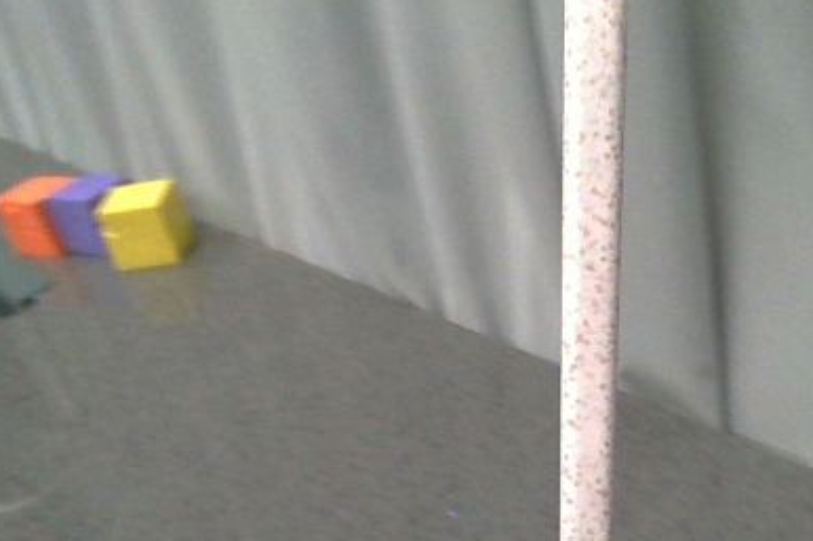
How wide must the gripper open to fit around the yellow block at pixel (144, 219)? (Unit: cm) Just about 8.2 cm.
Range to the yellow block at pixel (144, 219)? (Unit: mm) Close to 787 mm.
